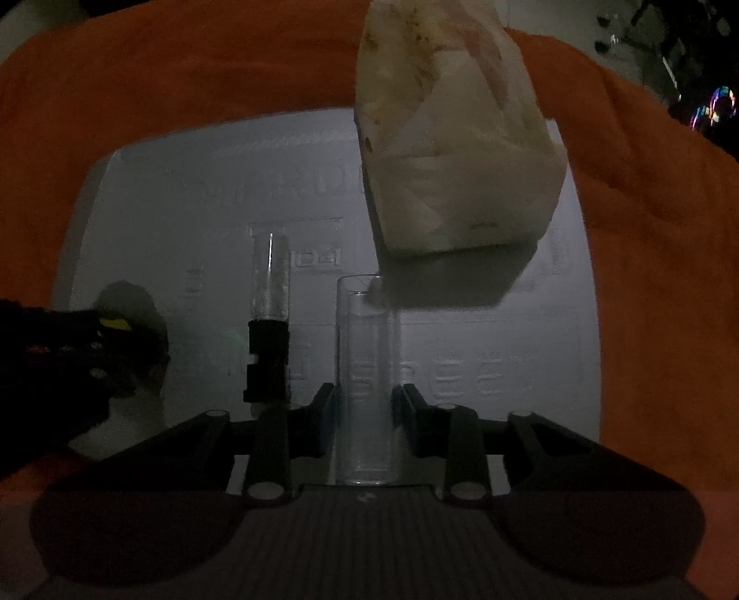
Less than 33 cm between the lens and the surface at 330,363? Yes
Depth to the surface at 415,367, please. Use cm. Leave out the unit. 14.3
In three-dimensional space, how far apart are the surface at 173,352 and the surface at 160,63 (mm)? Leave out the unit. 270
